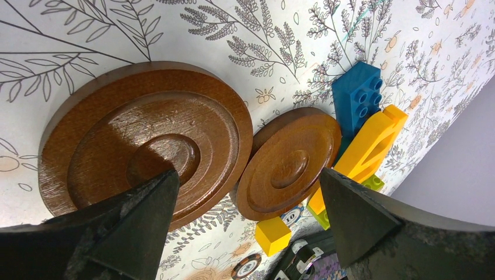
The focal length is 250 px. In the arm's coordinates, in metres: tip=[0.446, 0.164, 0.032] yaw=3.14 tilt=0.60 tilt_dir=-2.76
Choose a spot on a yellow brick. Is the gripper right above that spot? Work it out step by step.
Yellow brick: at (272, 233)
Where the gripper would land: (233, 157)
Gap right in the image ~ 0.034 m
Gap up in the image ~ -0.110 m
Image right, in the arm's axes = (cos(yaw), sin(yaw)) = (cos(3.14), sin(3.14)) = (-1.000, 0.002)
Image up, in the arm's axes = (-sin(yaw), cos(yaw)) = (-0.002, -1.000)
Move = gap right * image right + gap up * image up = 0.034 * (-1.000, 0.002) + (-0.110) * (-0.002, -1.000) = (-0.034, 0.110) m
Target = tip + move = (0.446, 0.164) + (-0.034, 0.110) = (0.412, 0.274) m
Length of the move = sqrt((-0.034)**2 + 0.110**2) = 0.115 m
Lined up (within 0.02 m)? 0.115 >= 0.02, so no
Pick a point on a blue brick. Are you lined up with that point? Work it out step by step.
Blue brick: at (356, 87)
Where the gripper would land: (233, 157)
Gap right in the image ~ 0.101 m
Gap up in the image ~ 0.024 m
Image right, in the arm's axes = (cos(yaw), sin(yaw)) = (cos(3.14), sin(3.14)) = (-1.000, 0.002)
Image up, in the arm's axes = (-sin(yaw), cos(yaw)) = (-0.002, -1.000)
Move = gap right * image right + gap up * image up = 0.101 * (-1.000, 0.002) + 0.024 * (-0.002, -1.000) = (-0.101, -0.024) m
Target = tip + move = (0.446, 0.164) + (-0.101, -0.024) = (0.345, 0.140) m
Length of the move = sqrt((-0.101)**2 + (-0.024)**2) = 0.104 m
Lined up (within 0.02 m)? 0.104 >= 0.02, so no
